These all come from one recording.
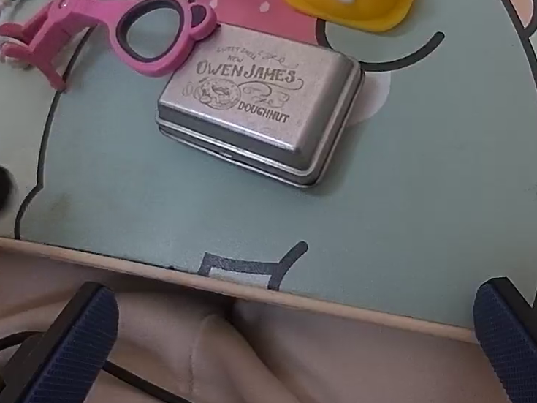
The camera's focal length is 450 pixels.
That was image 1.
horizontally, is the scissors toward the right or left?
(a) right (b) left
(b) left

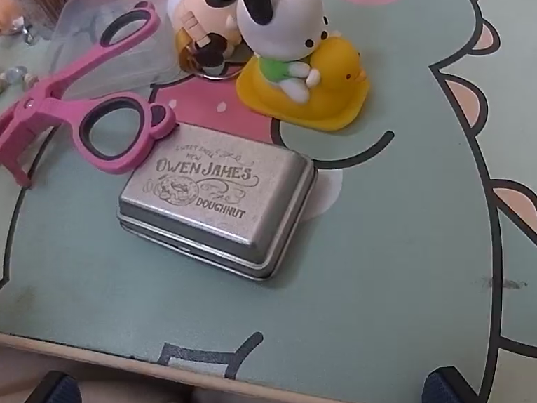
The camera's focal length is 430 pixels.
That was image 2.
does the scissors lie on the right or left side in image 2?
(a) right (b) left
(b) left

